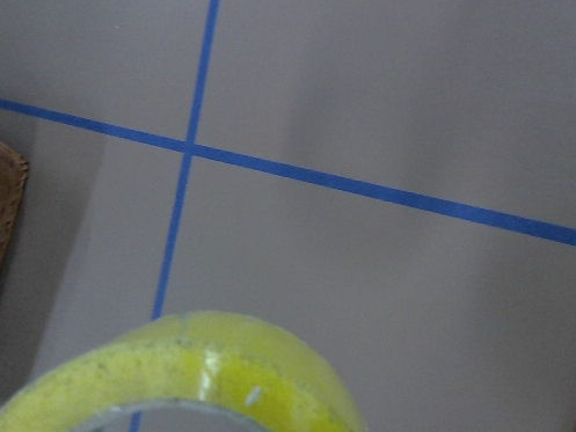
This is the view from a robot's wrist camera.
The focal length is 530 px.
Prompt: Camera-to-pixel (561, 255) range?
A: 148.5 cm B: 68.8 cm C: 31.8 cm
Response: C: 31.8 cm

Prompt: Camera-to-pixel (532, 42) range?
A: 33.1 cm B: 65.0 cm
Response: A: 33.1 cm

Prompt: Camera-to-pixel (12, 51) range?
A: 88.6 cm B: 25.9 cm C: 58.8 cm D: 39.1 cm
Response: C: 58.8 cm

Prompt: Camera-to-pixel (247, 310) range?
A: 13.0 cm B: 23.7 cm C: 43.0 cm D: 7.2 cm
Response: C: 43.0 cm

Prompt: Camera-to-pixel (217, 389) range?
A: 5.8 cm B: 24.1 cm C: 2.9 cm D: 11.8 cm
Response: D: 11.8 cm

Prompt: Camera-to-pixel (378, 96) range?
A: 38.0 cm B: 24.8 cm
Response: A: 38.0 cm

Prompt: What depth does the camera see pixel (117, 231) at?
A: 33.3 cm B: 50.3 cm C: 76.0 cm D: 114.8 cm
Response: B: 50.3 cm

